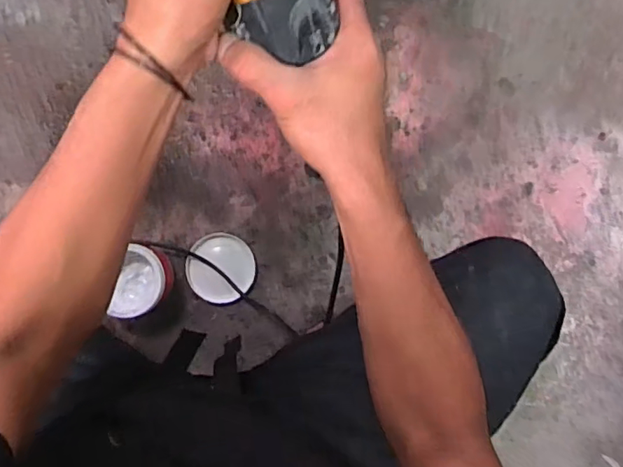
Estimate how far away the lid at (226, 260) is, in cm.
83.9
